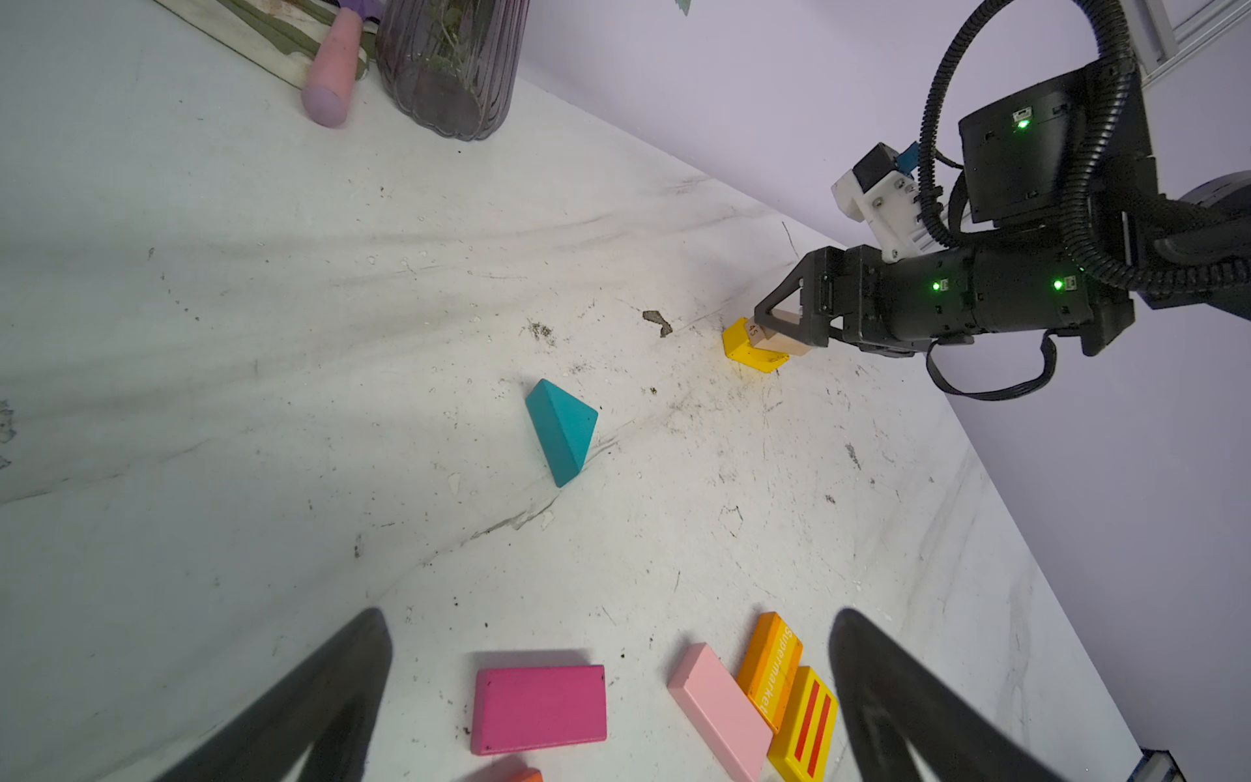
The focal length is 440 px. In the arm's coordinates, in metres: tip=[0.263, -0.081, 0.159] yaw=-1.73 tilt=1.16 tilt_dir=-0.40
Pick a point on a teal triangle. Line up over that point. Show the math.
Teal triangle: pixel (562, 416)
Where the gripper would land: (446, 689)
Error right in the image ≈ 0.031 m
Error up in the image ≈ 0.126 m
Image right, in the arm's axes = (cos(yaw), sin(yaw)) = (cos(-1.73), sin(-1.73)) = (-0.159, -0.987)
Image up, in the arm's axes = (-sin(yaw), cos(yaw)) = (0.987, -0.159)
Move = error right · image right + error up · image up = 0.031 · (-0.159, -0.987) + 0.126 · (0.987, -0.159) = (0.119, -0.051) m
Target = tip + move = (0.263, -0.081) + (0.119, -0.051) = (0.382, -0.132) m
Length of the move = √(0.119² + (-0.051)²) = 0.129 m
Lined up before moving (within 0.02 m)? 0.129 ≥ 0.02, so no
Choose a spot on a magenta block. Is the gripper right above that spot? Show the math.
Magenta block: pixel (536, 707)
Where the gripper would land: (446, 689)
Error right in the image ≈ 0.037 m
Error up in the image ≈ -0.006 m
Image right, in the arm's axes = (cos(yaw), sin(yaw)) = (cos(-1.73), sin(-1.73)) = (-0.159, -0.987)
Image up, in the arm's axes = (-sin(yaw), cos(yaw)) = (0.987, -0.159)
Move = error right · image right + error up · image up = 0.037 · (-0.159, -0.987) + (-0.006) · (0.987, -0.159) = (-0.012, -0.036) m
Target = tip + move = (0.263, -0.081) + (-0.012, -0.036) = (0.251, -0.117) m
Length of the move = √((-0.012)² + (-0.036)²) = 0.038 m
Lined up (within 0.02 m)? 0.038 ≥ 0.02, so no
